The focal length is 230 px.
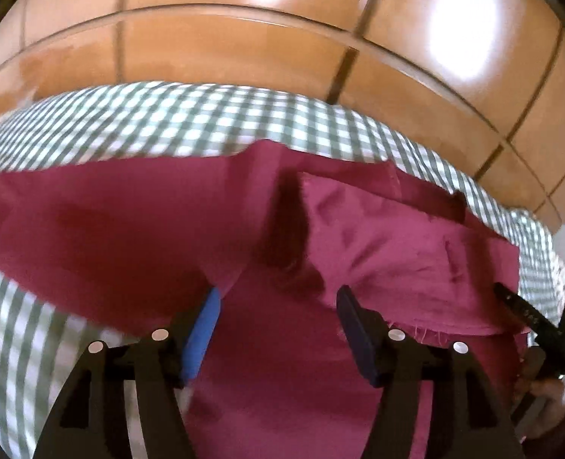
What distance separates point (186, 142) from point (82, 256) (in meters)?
0.155

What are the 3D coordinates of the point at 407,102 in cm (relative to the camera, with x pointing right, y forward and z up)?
(21.6, 31.7, 22.0)

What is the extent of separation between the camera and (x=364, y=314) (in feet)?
0.295

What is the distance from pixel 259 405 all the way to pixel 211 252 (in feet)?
0.308

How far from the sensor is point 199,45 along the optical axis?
27.0 centimetres

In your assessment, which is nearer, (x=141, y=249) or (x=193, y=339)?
(x=193, y=339)

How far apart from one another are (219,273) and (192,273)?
0.016 m

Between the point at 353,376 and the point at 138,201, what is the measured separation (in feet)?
0.610

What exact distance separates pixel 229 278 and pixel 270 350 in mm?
48

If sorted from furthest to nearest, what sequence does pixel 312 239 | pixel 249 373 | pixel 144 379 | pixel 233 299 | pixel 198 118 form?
pixel 198 118, pixel 312 239, pixel 233 299, pixel 249 373, pixel 144 379

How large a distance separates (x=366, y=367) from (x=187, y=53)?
0.440 meters

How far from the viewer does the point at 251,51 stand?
11.14 inches

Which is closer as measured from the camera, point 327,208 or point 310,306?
point 310,306

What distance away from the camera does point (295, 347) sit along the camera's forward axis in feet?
0.387

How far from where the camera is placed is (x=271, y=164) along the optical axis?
17.9 cm

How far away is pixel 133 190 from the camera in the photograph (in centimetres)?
15.2

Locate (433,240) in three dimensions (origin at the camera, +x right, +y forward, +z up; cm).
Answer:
(14.0, 18.4, -0.9)

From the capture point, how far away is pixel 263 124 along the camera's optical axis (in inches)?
10.02

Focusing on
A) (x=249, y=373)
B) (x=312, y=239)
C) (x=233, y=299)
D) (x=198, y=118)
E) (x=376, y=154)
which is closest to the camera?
(x=249, y=373)

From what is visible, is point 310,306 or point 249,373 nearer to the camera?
point 249,373

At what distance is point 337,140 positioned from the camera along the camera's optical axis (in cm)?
27.3

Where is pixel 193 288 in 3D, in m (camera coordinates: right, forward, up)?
(-0.051, 0.126, -0.034)

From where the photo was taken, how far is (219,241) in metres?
0.145
